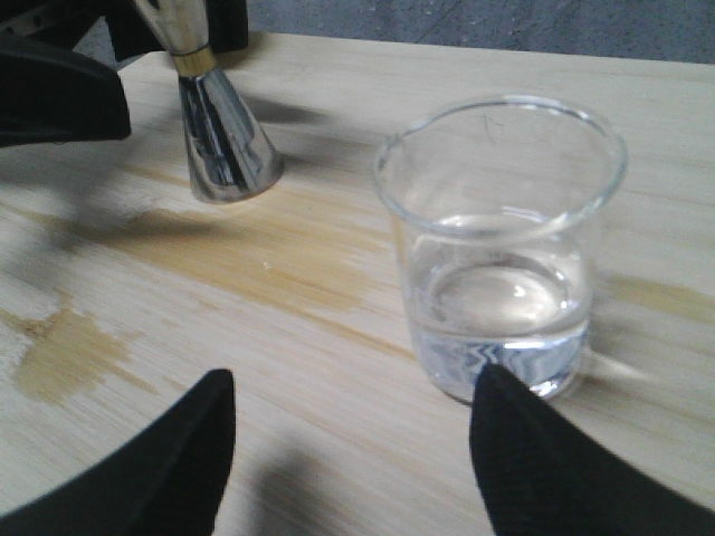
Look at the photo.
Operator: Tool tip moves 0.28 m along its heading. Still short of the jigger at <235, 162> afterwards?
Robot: No
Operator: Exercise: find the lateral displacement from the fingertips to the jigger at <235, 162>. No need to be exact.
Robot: Left 0.05 m
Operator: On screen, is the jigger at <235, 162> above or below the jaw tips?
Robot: Above
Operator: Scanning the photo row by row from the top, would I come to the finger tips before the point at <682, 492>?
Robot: Yes
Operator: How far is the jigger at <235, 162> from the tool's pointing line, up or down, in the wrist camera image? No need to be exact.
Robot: Up 0.03 m
